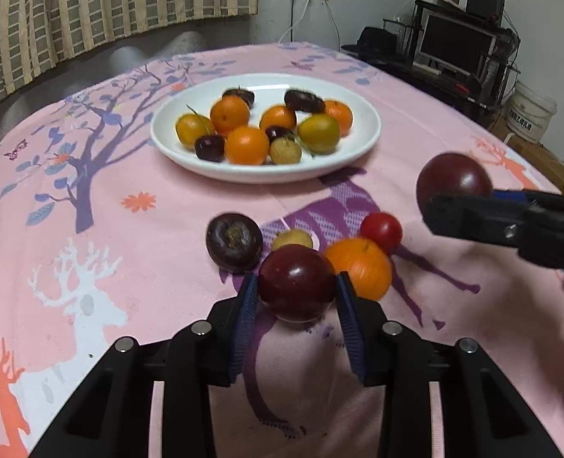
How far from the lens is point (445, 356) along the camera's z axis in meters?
0.07

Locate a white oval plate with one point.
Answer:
(355,148)

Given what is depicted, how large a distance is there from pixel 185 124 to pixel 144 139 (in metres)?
0.10

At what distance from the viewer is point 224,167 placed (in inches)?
7.19

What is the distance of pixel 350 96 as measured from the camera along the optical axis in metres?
0.31

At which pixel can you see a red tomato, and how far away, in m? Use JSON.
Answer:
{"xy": [381, 230], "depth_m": 0.165}

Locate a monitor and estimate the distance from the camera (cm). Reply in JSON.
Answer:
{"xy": [456, 45], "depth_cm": 88.2}

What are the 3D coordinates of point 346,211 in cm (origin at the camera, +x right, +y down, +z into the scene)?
(5.1, -1.4, 20.3)

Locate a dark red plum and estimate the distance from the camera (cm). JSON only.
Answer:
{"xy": [296, 282], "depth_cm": 11.3}

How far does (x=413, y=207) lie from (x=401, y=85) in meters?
0.34

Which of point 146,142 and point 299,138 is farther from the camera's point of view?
point 146,142

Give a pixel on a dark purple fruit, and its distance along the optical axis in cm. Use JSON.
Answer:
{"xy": [234, 241], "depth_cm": 15.8}

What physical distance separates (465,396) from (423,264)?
0.461 ft

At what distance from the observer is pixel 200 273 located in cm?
16.7

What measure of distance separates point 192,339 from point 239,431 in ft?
0.25

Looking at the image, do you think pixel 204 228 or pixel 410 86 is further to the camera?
pixel 410 86

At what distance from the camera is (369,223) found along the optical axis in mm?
170

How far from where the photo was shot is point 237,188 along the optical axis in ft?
0.71

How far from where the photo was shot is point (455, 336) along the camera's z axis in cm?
13.3

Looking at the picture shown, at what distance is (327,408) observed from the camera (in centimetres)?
11.3

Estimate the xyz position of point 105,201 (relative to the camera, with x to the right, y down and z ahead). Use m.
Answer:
(-0.168, -0.024, 0.204)

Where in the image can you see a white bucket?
(530, 114)

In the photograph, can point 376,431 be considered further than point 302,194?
No
